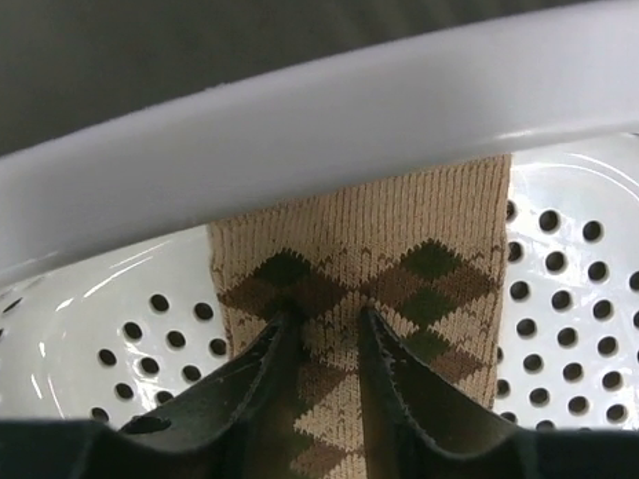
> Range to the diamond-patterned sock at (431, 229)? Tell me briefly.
Somewhere near 140 millimetres.
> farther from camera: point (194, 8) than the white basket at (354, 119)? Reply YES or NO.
YES.
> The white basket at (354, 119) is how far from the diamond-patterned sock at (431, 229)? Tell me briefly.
It's about 88 millimetres.
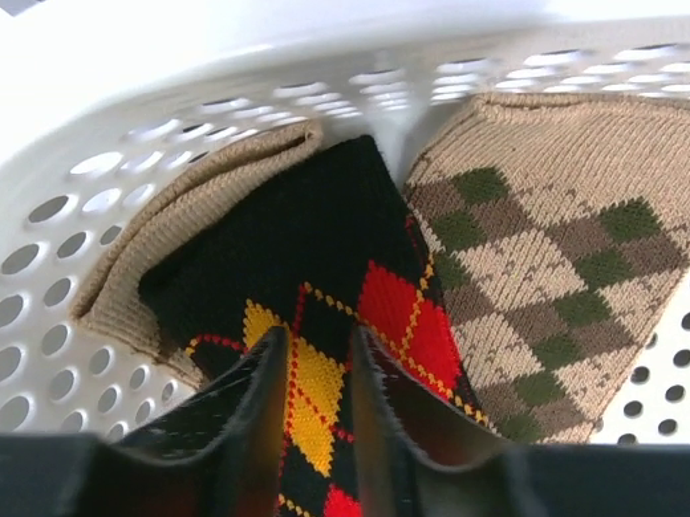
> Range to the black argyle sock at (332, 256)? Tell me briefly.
Somewhere near 132 millimetres.
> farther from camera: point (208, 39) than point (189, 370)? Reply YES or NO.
NO.
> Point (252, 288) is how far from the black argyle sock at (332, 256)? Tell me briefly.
It's about 23 millimetres.
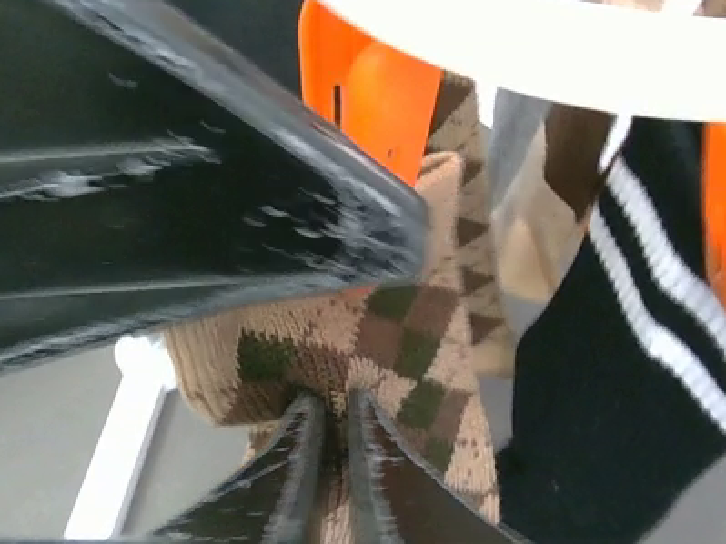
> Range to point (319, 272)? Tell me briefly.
Somewhere near 108 millimetres.
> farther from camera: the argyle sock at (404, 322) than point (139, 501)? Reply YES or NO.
NO.
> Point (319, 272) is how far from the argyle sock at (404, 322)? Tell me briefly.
It's about 51 millimetres.
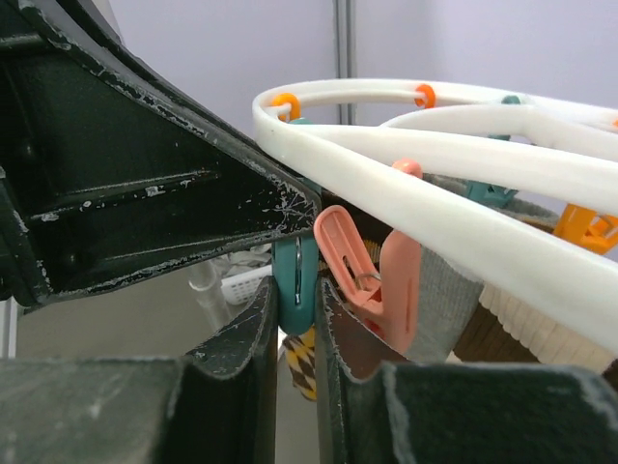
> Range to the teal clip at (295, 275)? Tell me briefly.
Somewhere near 129 millimetres.
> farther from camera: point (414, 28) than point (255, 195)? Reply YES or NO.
YES.
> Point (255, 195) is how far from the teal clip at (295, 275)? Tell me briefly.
It's about 31 millimetres.
